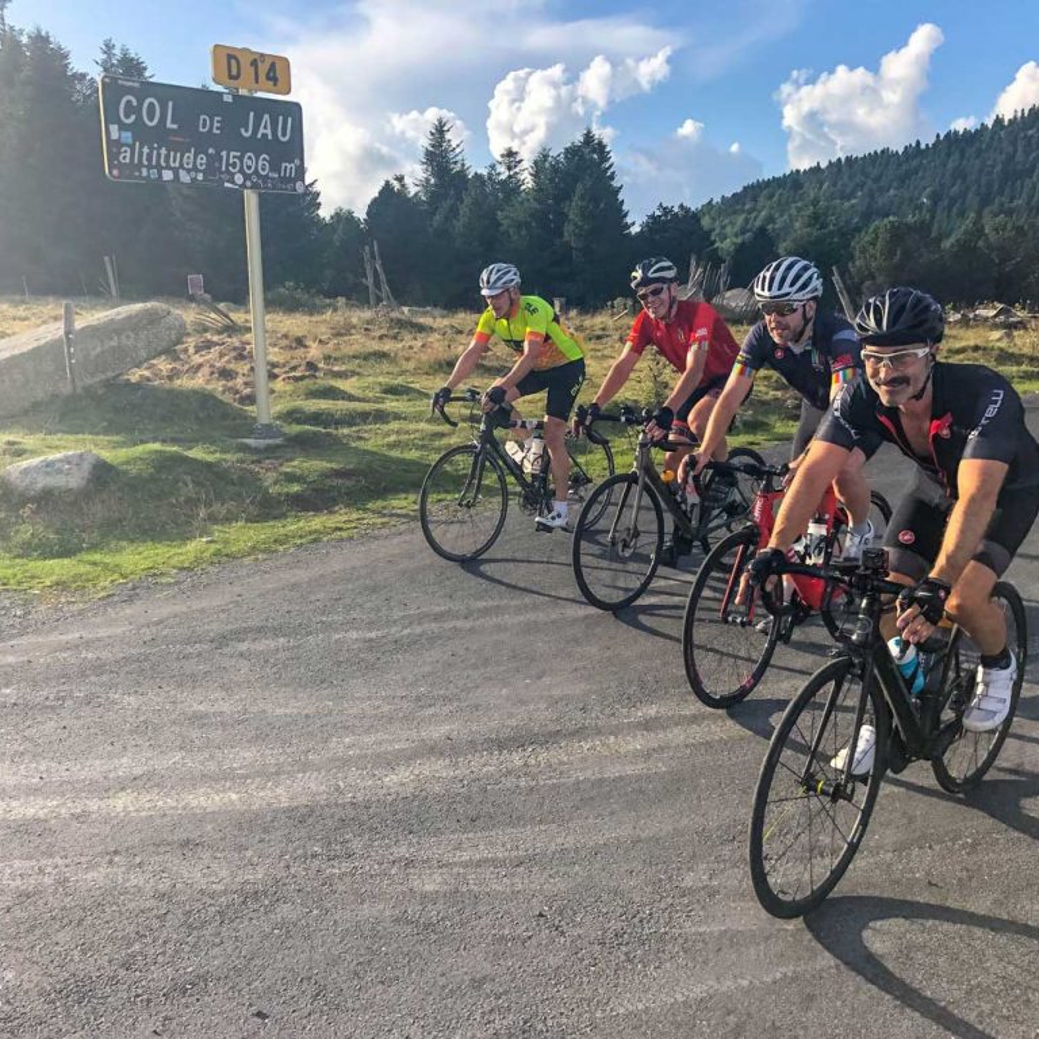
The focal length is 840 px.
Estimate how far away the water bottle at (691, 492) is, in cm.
583.2
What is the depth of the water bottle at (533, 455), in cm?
697.7
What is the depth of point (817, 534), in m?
4.766
